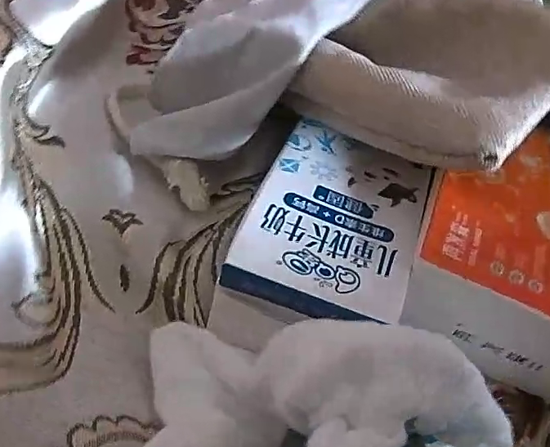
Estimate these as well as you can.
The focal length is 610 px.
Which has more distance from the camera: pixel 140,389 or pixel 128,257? pixel 128,257
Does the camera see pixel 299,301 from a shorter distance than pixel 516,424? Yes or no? yes
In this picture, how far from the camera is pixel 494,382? approx. 19.5 cm
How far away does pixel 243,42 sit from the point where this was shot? approx. 20.1 cm
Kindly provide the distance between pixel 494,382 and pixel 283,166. approx. 10.2 cm
